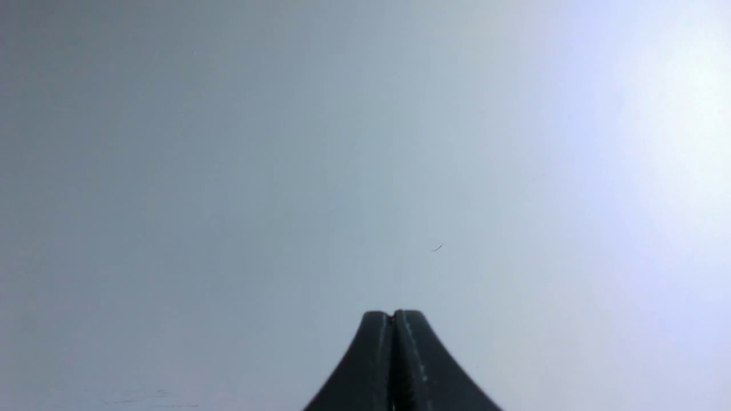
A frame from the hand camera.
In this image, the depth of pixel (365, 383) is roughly 83 mm.
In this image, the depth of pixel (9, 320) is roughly 334 mm.
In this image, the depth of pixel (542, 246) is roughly 363 mm.
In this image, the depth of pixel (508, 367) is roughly 361 mm.
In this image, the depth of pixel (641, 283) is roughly 368 mm.
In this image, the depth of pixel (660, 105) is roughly 373 mm.
